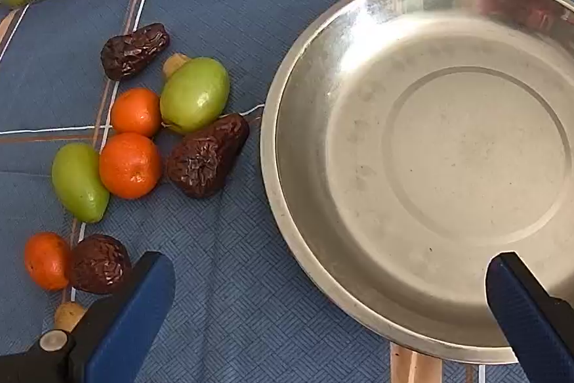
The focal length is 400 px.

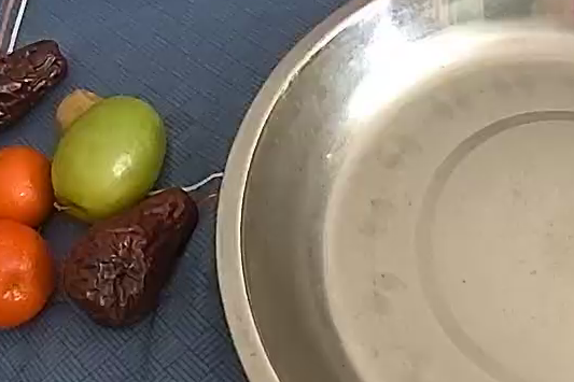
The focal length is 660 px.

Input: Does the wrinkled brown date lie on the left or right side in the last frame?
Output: Left.
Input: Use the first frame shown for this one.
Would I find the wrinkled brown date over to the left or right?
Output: Left.
